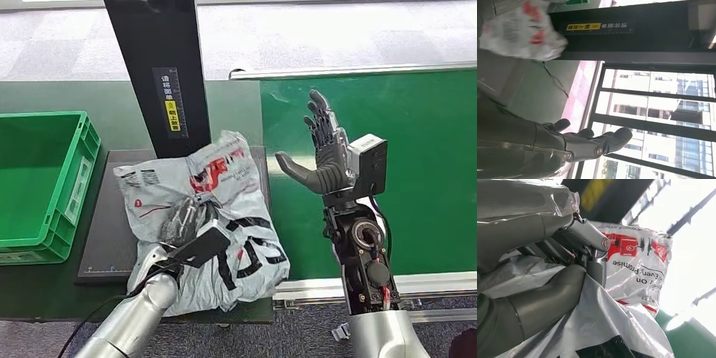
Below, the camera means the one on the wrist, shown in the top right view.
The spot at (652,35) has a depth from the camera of 335 millimeters.
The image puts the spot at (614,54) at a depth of 353 millimeters.
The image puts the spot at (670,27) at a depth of 332 millimeters.
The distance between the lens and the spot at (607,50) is 350 millimeters.
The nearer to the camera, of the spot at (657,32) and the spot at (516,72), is the spot at (657,32).
